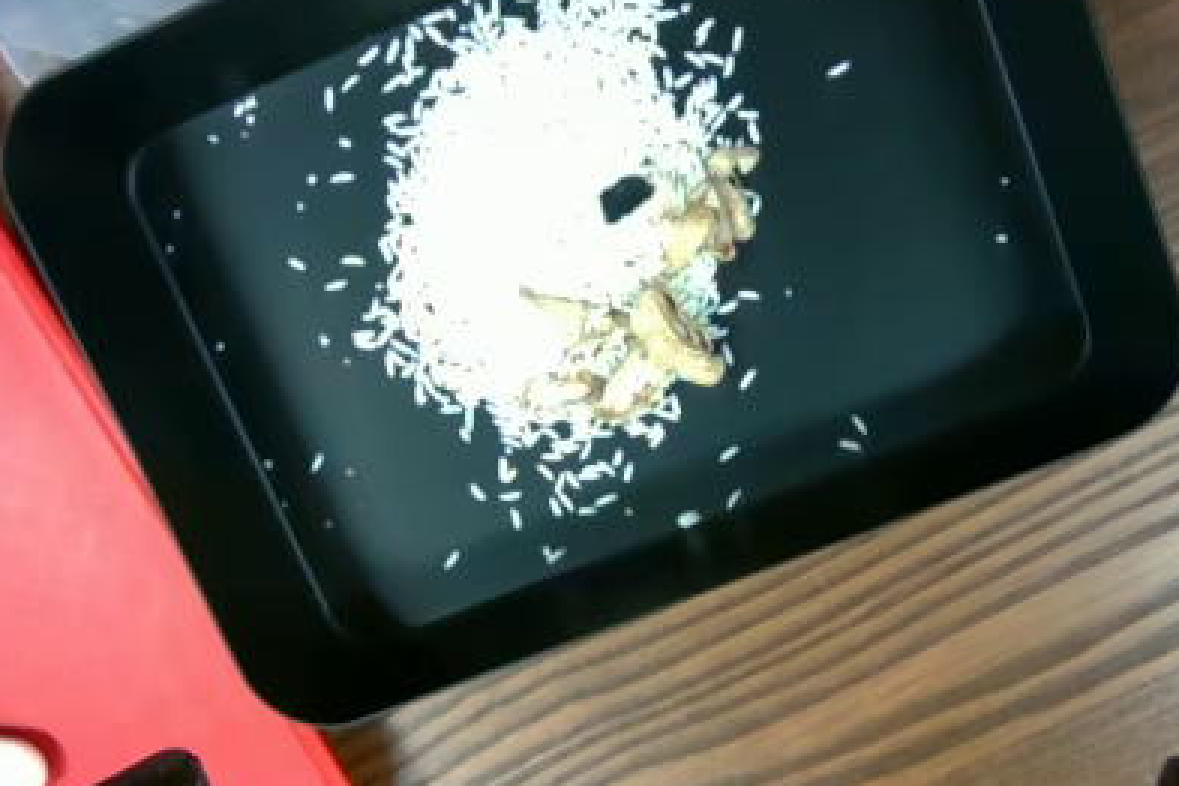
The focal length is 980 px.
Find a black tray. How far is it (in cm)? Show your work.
Location: (964, 316)
Edge pixels: (118, 413), (1096, 47)
Apparent span = sqrt((1096 - 118)^2 + (413 - 47)^2) = 1044 px
Actual span: about 27.1 cm
Depth = focal length * actual span / apparent span = 980 * 27.1 / 1044 = 25.4 cm
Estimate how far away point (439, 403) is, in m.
0.29
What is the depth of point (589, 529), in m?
0.30
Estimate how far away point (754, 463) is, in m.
0.29
